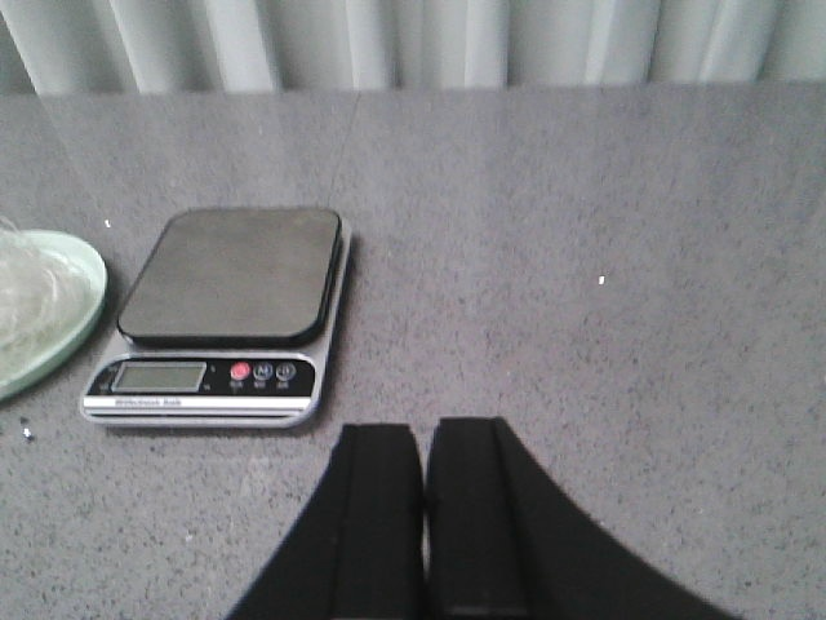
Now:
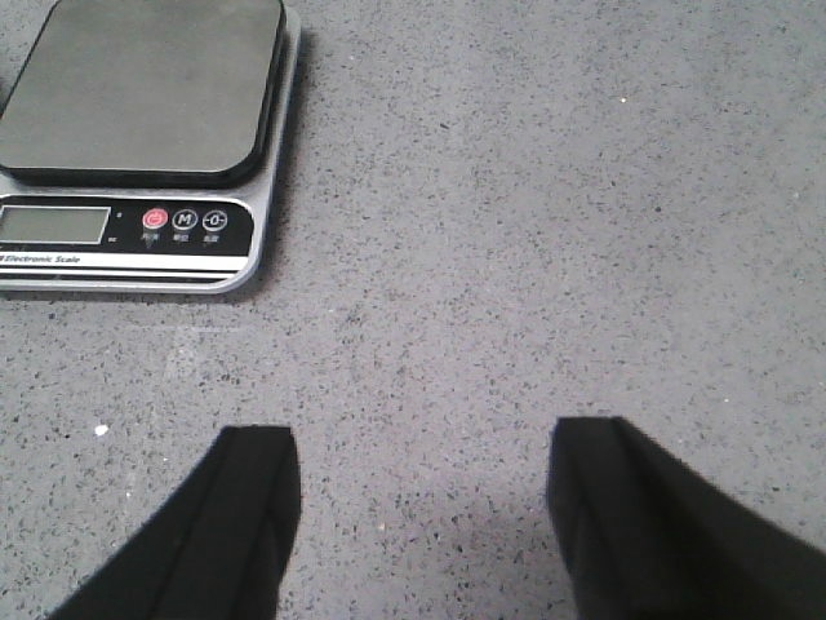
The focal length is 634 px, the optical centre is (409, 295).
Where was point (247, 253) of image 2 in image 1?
[310, 395]
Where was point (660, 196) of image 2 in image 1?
[635, 351]
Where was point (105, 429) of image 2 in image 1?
[192, 537]
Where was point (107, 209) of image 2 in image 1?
[204, 365]
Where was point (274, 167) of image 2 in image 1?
[331, 332]
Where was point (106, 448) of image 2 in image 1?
[192, 552]
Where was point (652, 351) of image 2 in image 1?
[637, 472]
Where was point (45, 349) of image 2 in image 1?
[146, 474]
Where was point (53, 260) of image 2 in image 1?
[161, 403]
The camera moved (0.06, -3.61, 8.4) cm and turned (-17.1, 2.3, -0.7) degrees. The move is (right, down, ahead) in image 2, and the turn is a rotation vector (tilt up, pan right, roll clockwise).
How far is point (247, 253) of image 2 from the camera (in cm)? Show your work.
Same point in image 1: (310, 395)
Lens distortion: small
With the camera's turn undone = (310, 395) rotated by (17.1, -2.3, 0.7) degrees = (284, 203)
Shift in y = 203 - 253 = -50 px
Pixels from centre = 203 - 295 = -92 px
Depth = (focal length * move down - pixels from centre * move ahead) / shift = (634 * (-3.61) - (-92) * 8.4) / (-50) = (-2288.74 - (-772.8)) / (-50) = -1515.94 / (-50) = 30.3 cm
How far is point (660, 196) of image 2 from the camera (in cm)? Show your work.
Same point in image 1: (635, 351)
Lens distortion: small
With the camera's turn undone = (635, 351) rotated by (17.1, -2.3, 0.7) degrees = (611, 163)
Shift in x = 611 - 660 = -49 px
Pixels from centre = 611 - 409 = 202 px
Depth = (focal length * move right - pixels from centre * move ahead) / shift = (634 * 0.06 - 202 * 8.4) / (-49) = (38.04 - 1696.8) / (-49) = -1658.76 / (-49) = 33.9 cm
